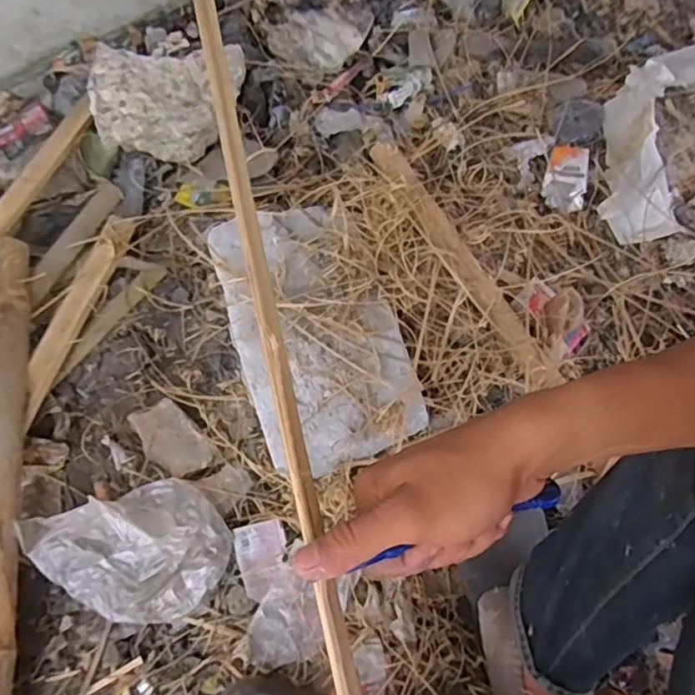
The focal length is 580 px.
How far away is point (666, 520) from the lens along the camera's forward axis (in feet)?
1.373

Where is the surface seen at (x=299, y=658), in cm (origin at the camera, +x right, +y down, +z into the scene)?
(-5.4, 35.2, 64.3)

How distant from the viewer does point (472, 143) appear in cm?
97.2

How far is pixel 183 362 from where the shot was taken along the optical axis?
829mm

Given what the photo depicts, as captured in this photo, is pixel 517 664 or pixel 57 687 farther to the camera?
pixel 57 687

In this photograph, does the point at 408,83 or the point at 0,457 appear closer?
the point at 0,457

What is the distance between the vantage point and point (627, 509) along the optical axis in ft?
1.553

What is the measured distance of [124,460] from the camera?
75.3 centimetres

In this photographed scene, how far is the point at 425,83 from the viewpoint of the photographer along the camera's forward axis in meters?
1.021

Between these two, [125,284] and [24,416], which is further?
[125,284]

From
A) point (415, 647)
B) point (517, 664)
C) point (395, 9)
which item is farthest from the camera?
point (395, 9)

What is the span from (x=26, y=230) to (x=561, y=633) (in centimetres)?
90.4

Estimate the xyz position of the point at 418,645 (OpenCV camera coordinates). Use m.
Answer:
(0.080, 0.337, 0.633)

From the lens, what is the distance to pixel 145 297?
2.809 ft

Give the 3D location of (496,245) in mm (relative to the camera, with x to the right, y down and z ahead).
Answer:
(219, -146, 846)

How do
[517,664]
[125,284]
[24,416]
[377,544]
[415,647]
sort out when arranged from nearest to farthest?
1. [377,544]
2. [517,664]
3. [415,647]
4. [24,416]
5. [125,284]

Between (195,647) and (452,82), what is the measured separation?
946 millimetres

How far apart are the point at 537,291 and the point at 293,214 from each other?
0.355 metres

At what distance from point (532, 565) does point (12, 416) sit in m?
0.624

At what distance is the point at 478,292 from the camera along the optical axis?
0.775 metres

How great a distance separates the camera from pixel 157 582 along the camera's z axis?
25.78 inches

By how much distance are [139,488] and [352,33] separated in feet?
2.749

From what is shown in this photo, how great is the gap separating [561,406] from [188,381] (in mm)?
623
